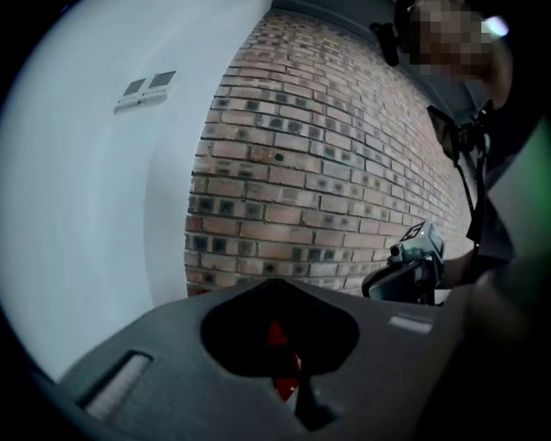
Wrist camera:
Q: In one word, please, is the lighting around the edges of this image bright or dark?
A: Dark
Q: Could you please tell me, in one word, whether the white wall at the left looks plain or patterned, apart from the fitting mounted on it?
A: Plain
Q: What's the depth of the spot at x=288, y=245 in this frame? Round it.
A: 0.42 m.
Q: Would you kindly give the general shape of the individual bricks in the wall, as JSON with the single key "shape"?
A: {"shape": "rectangular"}
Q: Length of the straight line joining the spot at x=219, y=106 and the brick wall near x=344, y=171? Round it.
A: 0.51 m.
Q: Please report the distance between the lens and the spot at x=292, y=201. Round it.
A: 0.41 m.
